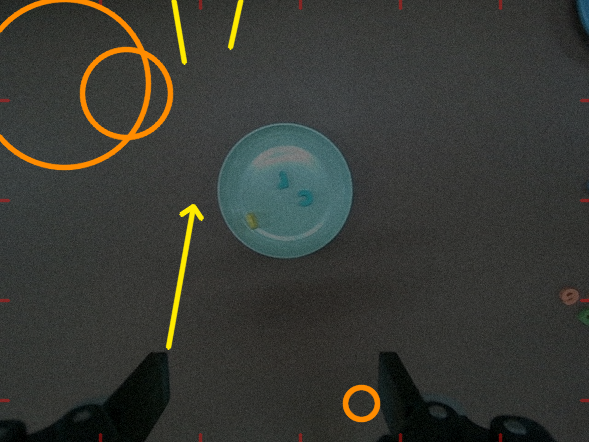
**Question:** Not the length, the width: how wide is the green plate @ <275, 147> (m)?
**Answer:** 0.199 m

